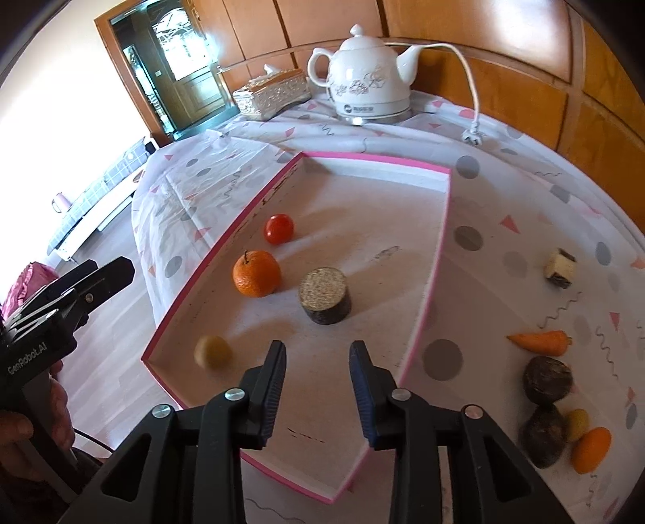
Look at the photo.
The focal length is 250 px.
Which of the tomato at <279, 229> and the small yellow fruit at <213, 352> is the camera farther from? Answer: the tomato
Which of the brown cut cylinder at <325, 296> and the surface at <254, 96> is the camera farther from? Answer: the surface at <254, 96>
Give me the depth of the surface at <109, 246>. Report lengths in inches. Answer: 59.9 in
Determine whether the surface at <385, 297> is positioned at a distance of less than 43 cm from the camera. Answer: yes
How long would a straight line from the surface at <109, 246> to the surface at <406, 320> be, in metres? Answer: 2.266 m
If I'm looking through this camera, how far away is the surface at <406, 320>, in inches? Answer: 6.8 in
